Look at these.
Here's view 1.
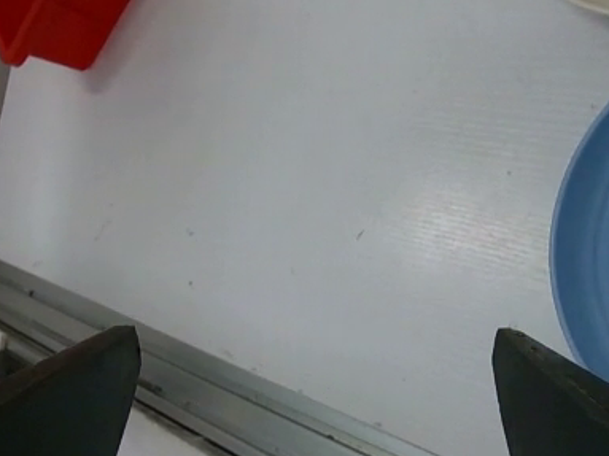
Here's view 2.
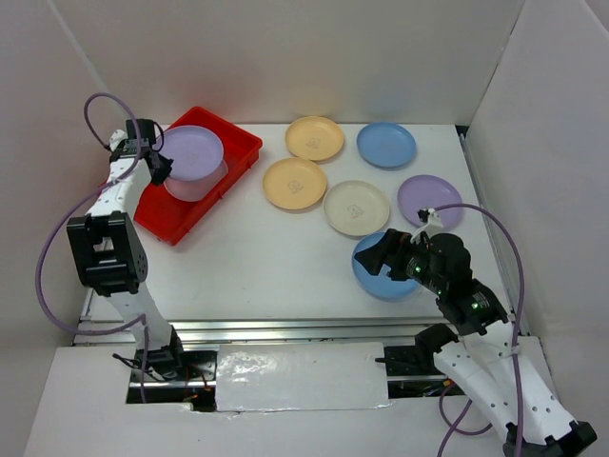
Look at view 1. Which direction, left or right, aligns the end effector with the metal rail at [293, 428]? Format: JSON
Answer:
{"estimate": "left"}
